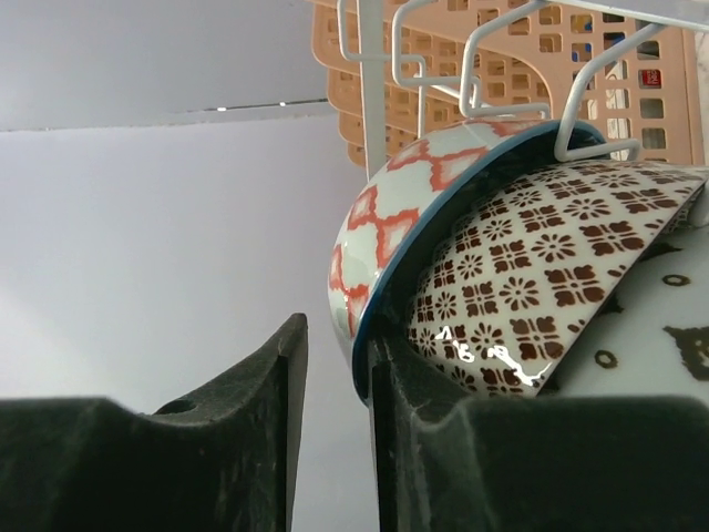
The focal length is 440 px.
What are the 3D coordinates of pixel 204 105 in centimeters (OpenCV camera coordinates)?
(-22.7, -24.2, 64.6)

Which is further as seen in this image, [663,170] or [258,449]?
[663,170]

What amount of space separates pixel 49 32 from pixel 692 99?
2.034 feet

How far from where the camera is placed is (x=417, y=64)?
1.249 feet

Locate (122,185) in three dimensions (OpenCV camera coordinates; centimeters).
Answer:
(-36.8, -12.9, 68.0)

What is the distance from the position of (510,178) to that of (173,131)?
681 mm

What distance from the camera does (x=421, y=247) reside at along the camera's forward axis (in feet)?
0.39

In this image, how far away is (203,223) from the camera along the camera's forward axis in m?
0.65

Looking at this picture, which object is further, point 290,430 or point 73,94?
point 73,94

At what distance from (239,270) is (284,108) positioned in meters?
0.25

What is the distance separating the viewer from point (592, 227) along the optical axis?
0.09 m

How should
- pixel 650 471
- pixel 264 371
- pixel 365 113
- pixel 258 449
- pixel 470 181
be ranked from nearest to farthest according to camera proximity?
pixel 650 471 < pixel 258 449 < pixel 264 371 < pixel 470 181 < pixel 365 113

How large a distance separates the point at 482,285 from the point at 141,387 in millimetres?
646

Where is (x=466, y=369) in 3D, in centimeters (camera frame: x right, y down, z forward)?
(2.5, 2.3, 9.7)

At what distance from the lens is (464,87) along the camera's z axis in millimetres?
133

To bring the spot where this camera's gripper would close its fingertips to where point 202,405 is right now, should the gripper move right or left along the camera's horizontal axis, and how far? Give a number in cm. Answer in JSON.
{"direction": "left", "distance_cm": 1.9}

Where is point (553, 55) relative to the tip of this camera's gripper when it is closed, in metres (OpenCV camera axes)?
(0.138, -0.160, 0.139)

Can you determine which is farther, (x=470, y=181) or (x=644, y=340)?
(x=470, y=181)

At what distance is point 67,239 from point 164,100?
0.27 meters

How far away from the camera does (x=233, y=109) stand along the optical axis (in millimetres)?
654

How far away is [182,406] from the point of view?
0.07 meters

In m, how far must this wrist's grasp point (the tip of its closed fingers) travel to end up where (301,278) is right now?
0.47

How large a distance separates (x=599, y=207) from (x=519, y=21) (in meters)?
0.26

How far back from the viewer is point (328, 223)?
0.63m

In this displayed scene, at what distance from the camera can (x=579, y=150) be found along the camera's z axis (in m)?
0.12

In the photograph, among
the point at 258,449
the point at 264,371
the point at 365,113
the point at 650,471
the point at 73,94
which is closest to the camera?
the point at 650,471

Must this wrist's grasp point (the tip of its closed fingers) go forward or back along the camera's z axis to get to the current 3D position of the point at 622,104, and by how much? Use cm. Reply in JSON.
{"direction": "forward", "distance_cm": 13.6}
